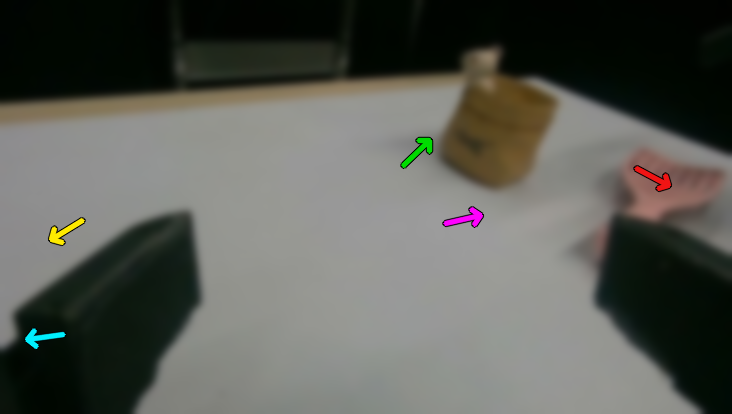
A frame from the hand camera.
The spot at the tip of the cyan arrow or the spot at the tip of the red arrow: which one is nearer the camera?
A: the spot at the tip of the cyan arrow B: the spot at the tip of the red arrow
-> A
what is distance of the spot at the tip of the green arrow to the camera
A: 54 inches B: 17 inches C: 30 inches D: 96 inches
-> B
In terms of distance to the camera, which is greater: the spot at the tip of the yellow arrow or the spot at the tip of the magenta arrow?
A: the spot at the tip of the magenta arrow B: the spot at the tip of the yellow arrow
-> A
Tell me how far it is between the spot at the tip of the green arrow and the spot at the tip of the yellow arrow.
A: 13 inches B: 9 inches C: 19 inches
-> A
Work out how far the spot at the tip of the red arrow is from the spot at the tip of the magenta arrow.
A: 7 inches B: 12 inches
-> A
